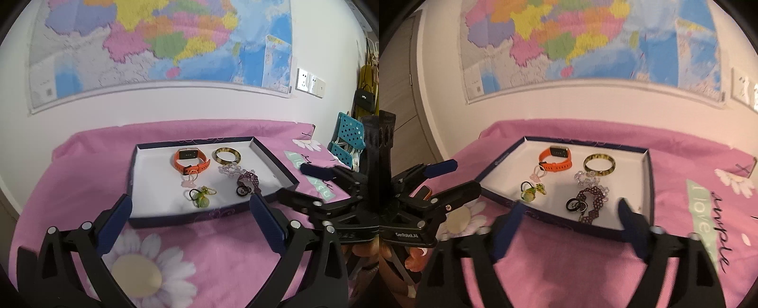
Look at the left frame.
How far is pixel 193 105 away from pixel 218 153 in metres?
0.153

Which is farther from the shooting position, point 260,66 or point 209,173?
point 260,66

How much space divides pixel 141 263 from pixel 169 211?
90 mm

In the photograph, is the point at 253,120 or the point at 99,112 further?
the point at 253,120

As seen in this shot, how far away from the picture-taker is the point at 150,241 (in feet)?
0.533

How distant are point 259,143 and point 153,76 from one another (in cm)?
31.9

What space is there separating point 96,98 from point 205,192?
0.359m

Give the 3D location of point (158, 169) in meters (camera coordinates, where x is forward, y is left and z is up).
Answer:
(0.284, 0.065, -0.033)

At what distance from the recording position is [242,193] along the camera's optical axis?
0.787ft

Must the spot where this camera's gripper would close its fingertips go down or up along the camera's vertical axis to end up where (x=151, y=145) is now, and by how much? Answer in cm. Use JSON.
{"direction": "up", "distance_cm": 5.1}

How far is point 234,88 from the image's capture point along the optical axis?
0.382m

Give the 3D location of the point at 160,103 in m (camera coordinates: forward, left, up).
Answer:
(0.367, 0.082, 0.130)

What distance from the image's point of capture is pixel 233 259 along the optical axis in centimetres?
14.3

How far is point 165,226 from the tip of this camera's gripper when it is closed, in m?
0.094

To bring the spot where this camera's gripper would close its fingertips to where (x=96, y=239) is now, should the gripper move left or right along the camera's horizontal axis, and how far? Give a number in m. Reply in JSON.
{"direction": "left", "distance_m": 0.051}

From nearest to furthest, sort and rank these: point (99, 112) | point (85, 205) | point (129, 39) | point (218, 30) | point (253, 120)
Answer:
point (85, 205) < point (129, 39) < point (218, 30) < point (99, 112) < point (253, 120)

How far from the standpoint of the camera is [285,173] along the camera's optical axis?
0.835ft

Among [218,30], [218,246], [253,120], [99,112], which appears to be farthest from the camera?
[253,120]

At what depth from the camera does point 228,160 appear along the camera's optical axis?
1.059ft

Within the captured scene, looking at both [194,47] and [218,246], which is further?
[194,47]

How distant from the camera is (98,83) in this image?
295mm

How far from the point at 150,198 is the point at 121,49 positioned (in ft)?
1.143

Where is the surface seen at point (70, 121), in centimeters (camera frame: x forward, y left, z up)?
(32.0, 36.2, 9.6)

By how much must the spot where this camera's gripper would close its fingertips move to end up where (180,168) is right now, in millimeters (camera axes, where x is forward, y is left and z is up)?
(145, 19, 6)

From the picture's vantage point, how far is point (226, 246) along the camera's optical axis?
0.160m

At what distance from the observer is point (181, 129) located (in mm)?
392

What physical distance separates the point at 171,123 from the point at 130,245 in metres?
0.313
